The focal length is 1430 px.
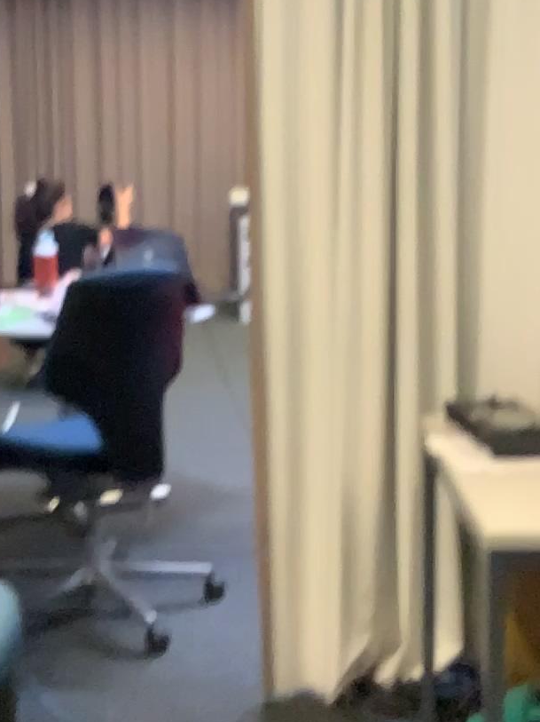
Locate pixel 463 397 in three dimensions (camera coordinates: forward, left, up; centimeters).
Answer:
(338, -45, -8)

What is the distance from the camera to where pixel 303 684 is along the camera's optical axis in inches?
136

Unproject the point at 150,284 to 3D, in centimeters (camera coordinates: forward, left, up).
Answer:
(381, 32, 20)

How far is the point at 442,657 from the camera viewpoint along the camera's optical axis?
349 cm

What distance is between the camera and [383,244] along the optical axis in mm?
3289

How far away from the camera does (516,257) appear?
132 inches

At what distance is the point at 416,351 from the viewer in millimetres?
3352

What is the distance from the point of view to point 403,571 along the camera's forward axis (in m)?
3.44

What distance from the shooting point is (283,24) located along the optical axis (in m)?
3.17

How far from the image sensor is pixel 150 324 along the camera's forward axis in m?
3.81

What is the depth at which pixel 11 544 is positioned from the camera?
178 inches

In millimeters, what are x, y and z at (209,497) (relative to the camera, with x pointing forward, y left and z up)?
(4946, 205, -464)
